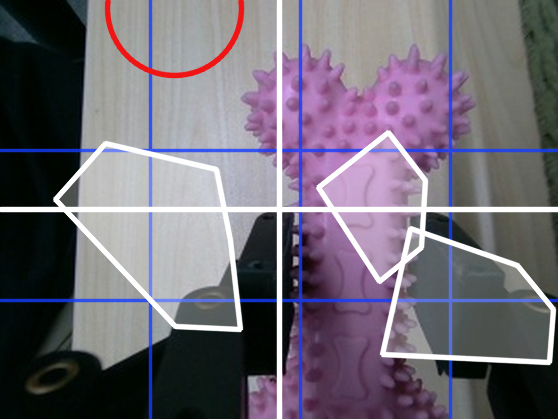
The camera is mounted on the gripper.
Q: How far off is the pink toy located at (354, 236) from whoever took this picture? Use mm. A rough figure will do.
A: 76 mm
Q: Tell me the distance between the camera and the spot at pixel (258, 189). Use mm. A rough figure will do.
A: 200 mm
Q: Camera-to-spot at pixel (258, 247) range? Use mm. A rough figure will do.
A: 77 mm
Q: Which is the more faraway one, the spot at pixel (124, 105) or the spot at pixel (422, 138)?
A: The spot at pixel (124, 105)
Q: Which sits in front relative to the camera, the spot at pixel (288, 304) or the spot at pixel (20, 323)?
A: The spot at pixel (288, 304)
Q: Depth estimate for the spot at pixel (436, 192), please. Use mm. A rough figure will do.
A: 179 mm
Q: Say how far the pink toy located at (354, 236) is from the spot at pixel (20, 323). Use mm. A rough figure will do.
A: 288 mm
